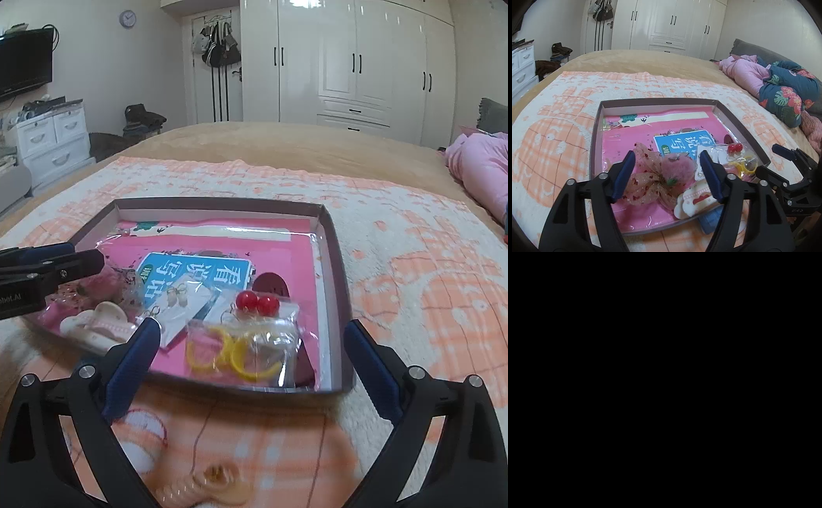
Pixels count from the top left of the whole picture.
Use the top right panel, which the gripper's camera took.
Operator: Pick the nearer of the point at (665, 206) and the tray at (595, 136).
Robot: the point at (665, 206)
Operator: The gauze bow at (647, 180) and the point at (668, 45): which is further from the camera?
Robot: the point at (668, 45)
Operator: Farther one, the point at (678, 145) or the point at (729, 121)?
Robot: the point at (729, 121)
Operator: Estimate the distance between the camera and the point at (659, 206). I need it in millimetres.
Robot: approx. 126 millimetres
Operator: What's the range from the camera to the point at (590, 167) in millimetres?
Robot: approx. 113 millimetres
Operator: what is distance between the point at (678, 145) and the gauze bow at (647, 180)
I need it in millimetres.
Robot: approx. 97 millimetres
Operator: camera to the point at (604, 68) distance pls
I need it in millimetres.
Robot: approx. 491 millimetres
